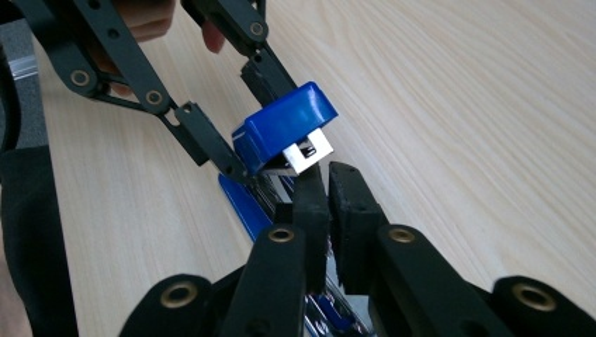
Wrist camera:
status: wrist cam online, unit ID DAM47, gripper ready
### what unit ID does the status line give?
Unit ID DAM47

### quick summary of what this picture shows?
Black gripper jaws reach over a pale wood-grain table toward a shiny blue and silver object, with a second black linkage and part of a hand at the upper left.

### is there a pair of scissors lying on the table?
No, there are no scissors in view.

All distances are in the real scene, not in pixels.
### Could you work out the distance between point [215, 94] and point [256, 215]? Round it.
Best guess: 11 cm.

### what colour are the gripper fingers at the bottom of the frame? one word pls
Black

